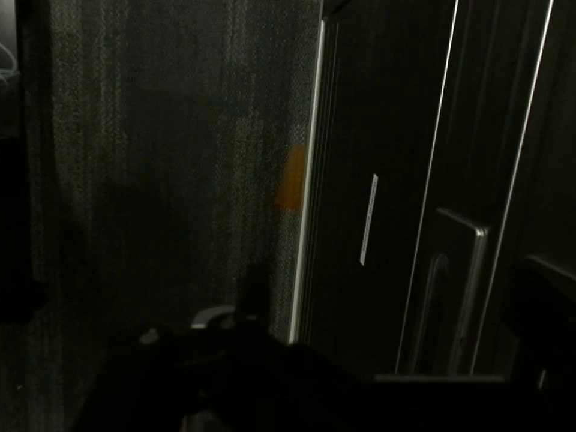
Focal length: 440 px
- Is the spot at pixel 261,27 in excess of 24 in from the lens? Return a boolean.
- true
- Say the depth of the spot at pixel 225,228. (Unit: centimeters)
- 94 cm
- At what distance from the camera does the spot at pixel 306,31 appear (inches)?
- 34 in
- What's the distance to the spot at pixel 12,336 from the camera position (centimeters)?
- 93 cm
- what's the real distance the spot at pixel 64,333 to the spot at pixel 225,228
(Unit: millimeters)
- 404 mm
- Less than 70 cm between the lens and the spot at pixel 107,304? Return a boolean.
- false
